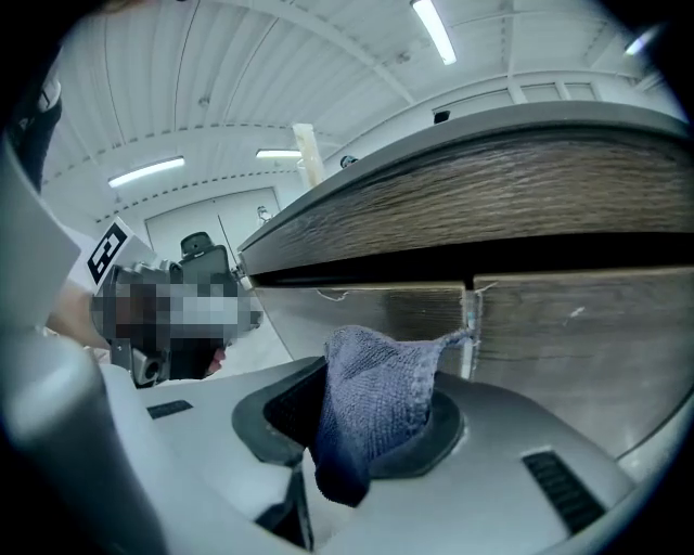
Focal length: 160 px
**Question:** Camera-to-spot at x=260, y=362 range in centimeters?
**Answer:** 110.7

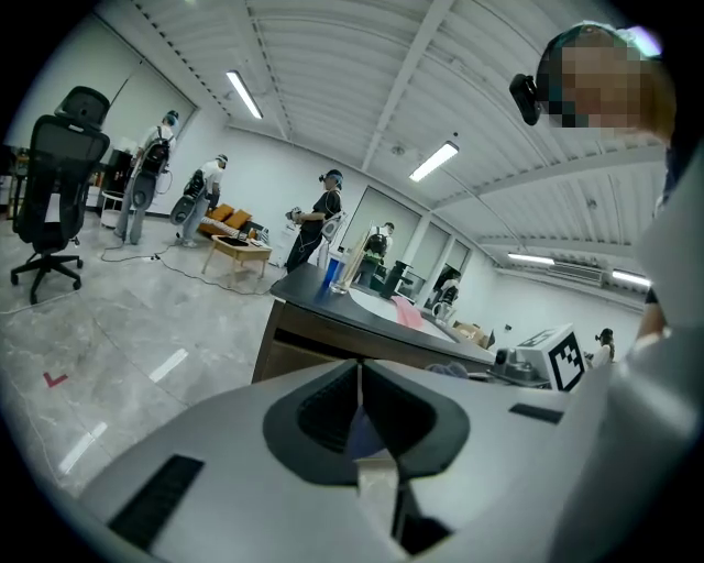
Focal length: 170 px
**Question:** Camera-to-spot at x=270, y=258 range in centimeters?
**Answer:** 325.6

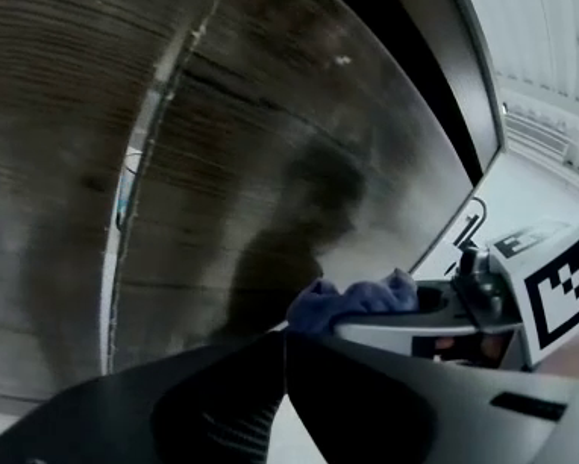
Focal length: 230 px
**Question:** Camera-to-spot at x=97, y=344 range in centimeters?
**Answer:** 14.9

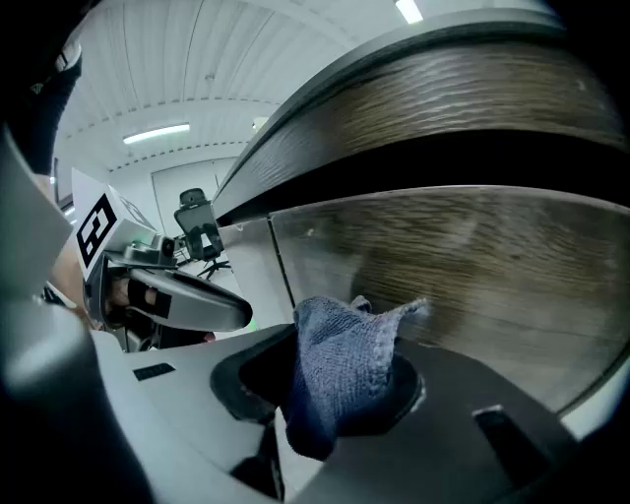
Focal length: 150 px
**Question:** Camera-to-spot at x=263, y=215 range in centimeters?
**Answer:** 19.9

